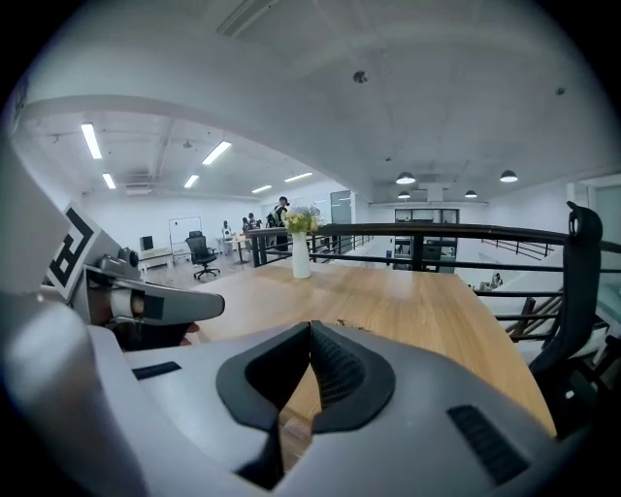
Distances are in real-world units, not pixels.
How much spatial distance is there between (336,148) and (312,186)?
2.841 m

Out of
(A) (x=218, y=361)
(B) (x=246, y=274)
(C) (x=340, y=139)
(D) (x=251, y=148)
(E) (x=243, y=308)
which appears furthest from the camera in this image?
(D) (x=251, y=148)

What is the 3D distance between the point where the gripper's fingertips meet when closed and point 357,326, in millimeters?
312

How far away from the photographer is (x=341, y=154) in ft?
10.008

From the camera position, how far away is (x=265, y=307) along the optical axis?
473 mm

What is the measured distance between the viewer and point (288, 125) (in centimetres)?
176.3

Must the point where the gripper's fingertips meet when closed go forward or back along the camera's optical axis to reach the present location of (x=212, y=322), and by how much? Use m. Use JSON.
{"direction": "forward", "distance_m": 0.264}

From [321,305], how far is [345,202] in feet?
17.526

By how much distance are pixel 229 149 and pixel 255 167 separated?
49.76 inches

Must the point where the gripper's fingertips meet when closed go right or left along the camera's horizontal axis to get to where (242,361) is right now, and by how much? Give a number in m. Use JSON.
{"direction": "left", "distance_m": 0.024}

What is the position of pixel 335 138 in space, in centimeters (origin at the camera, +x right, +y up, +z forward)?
(52.2, 241.6, 270.1)

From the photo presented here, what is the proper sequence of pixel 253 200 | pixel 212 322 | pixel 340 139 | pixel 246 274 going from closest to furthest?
pixel 212 322 → pixel 246 274 → pixel 340 139 → pixel 253 200

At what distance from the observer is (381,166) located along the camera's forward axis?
4187mm

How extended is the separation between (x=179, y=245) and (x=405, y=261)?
20.791 ft

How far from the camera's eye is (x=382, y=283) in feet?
1.947

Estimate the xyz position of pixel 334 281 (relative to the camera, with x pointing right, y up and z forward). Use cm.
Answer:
(10.9, -14.8, 67.7)

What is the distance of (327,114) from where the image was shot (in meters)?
2.289

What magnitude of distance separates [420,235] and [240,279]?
42.23 inches

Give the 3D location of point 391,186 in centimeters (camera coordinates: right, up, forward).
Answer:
(321.2, 251.5, 515.6)

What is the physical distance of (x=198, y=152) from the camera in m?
2.961

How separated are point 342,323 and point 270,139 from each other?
2.182 metres

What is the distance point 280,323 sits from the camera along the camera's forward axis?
15.07 inches

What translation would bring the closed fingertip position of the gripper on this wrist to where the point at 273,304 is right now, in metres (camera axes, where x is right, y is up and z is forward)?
(-0.128, -0.141, 0.386)

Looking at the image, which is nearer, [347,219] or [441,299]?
[441,299]

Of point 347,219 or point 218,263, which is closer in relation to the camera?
point 218,263

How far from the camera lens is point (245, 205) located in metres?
5.642

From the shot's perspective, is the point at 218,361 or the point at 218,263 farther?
the point at 218,263
